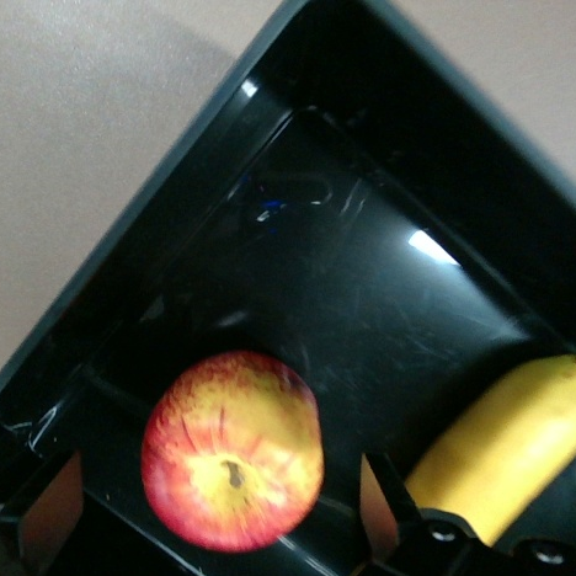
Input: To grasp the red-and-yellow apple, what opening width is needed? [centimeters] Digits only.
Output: 6.8
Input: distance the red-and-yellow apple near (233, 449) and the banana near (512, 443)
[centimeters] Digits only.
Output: 12.2
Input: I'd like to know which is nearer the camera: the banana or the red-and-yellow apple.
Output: red-and-yellow apple
